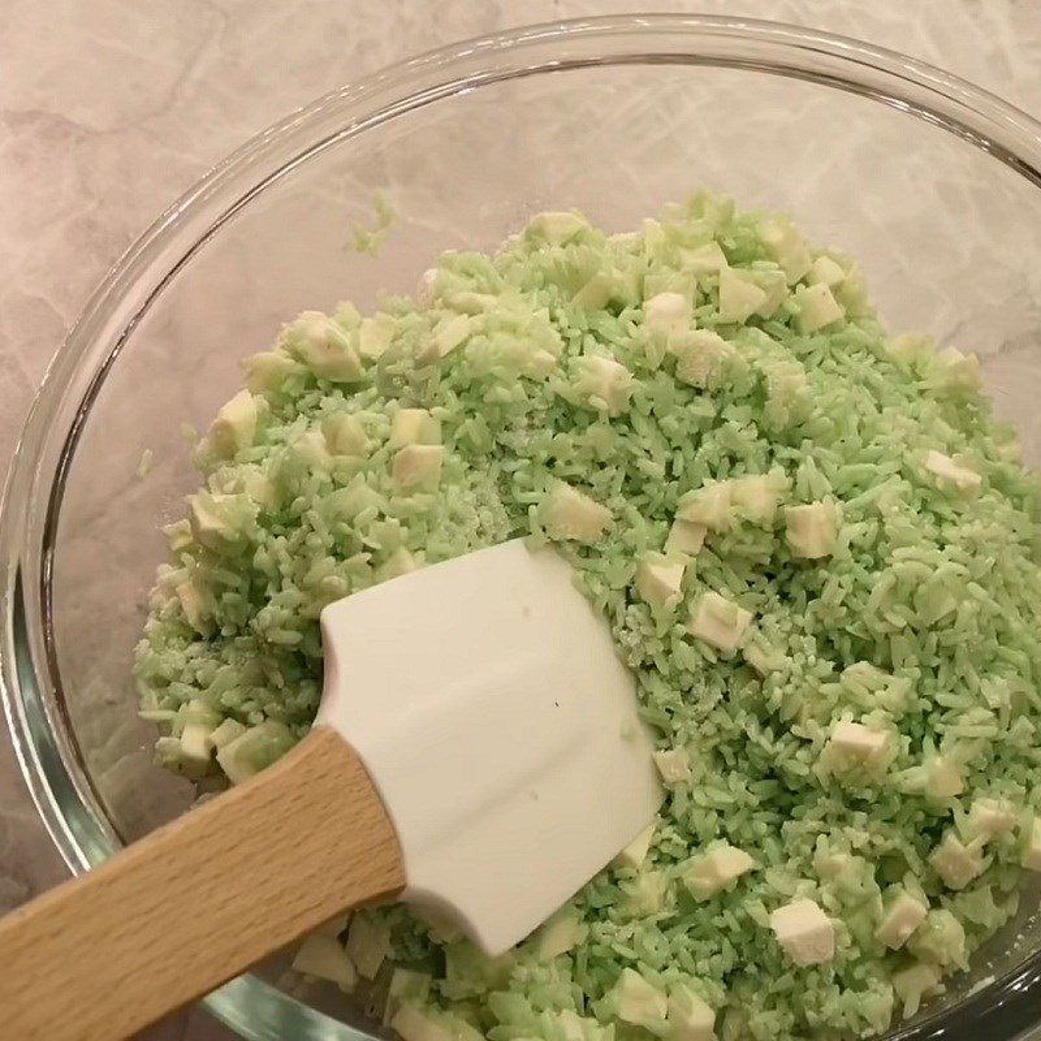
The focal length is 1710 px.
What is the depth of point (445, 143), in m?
0.343
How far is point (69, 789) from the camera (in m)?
0.290
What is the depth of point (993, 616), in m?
0.283
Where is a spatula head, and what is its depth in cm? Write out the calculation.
Pixel: (491, 731)
Opposite edges: (432, 567), (549, 911)
Span in pixels = √((549 - 432)² + (911 - 567)²) = 363 px
Physical span ≈ 5.8 cm
Depth = focal length × physical span / span in pixels = 1710 × 5.8 / 363 = 27.3 cm
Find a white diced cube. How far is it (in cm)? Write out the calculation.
Pixel: (804, 932)
Opposite edges: (784, 906), (828, 960)
Span in pixels = √((828 - 784)² + (960 - 906)²) = 70 px
Physical span ≈ 1.1 cm
Depth = focal length × physical span / span in pixels = 1710 × 1.1 / 70 = 26.9 cm
